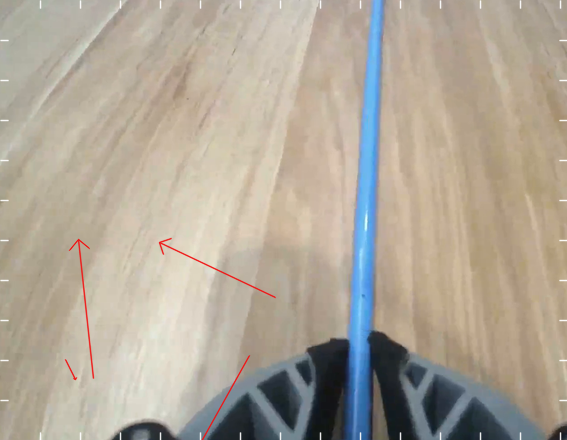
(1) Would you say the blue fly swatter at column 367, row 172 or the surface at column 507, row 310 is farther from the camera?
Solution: That's the blue fly swatter at column 367, row 172.
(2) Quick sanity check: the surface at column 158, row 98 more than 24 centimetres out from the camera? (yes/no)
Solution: no
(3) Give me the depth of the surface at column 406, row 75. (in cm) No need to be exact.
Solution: Somewhere near 20 centimetres.
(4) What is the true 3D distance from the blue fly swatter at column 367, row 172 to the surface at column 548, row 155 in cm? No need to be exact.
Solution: My estimate is 8 centimetres.
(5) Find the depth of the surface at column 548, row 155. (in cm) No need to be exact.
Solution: It's 17 centimetres away.
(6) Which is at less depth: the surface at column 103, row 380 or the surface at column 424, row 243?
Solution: The surface at column 103, row 380 is nearer.
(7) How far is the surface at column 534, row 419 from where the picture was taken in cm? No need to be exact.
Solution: Estimated at 10 centimetres.
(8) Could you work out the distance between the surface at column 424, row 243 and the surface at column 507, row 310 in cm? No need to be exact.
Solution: Just about 3 centimetres.
